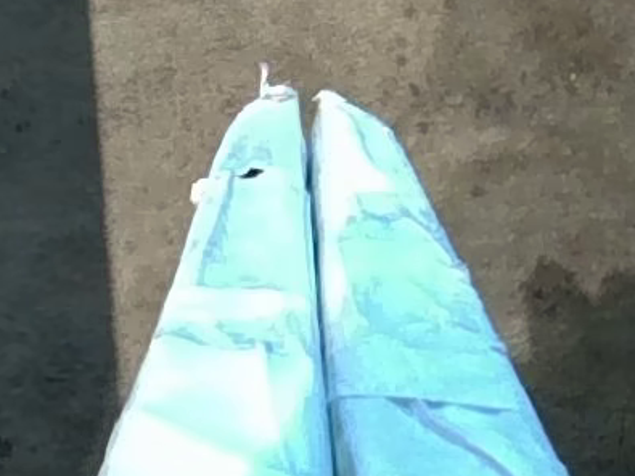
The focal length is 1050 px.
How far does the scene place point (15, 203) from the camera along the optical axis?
0.548 meters

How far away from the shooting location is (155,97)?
550 millimetres

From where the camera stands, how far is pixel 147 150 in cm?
55.2

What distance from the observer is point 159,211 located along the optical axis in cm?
55.5

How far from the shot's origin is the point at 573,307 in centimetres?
58.0

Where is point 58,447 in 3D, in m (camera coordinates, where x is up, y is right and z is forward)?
(-0.114, -0.141, 0.561)

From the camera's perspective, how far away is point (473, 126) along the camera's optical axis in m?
0.565

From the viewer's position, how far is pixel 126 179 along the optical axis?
55.2cm

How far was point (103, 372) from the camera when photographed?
0.560 meters

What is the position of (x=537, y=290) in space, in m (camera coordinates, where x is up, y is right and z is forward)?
(-0.027, 0.116, 0.577)

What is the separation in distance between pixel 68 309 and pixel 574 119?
28.9cm

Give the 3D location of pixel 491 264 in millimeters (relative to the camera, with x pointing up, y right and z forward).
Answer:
(-13, 91, 574)

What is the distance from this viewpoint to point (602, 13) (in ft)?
1.853
